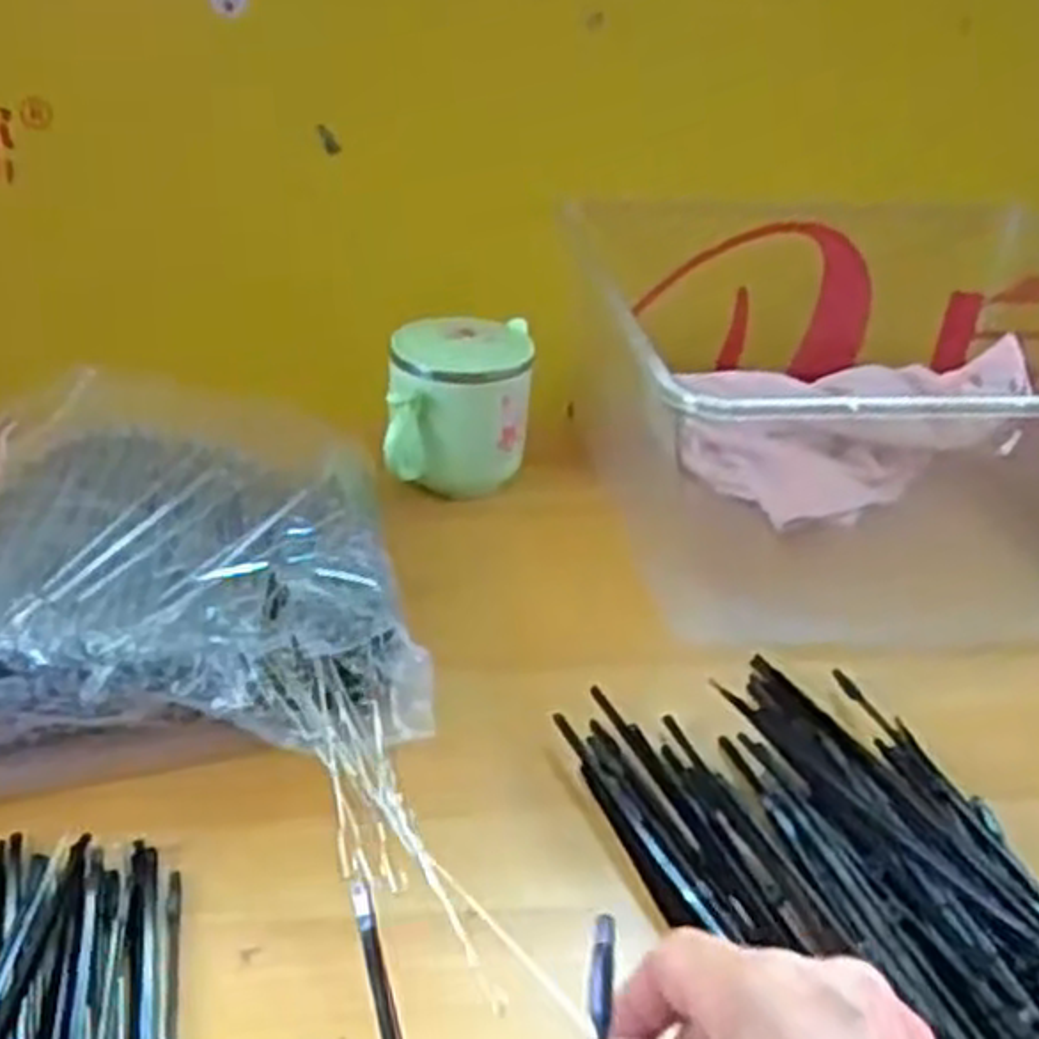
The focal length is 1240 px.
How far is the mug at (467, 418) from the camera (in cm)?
70.4
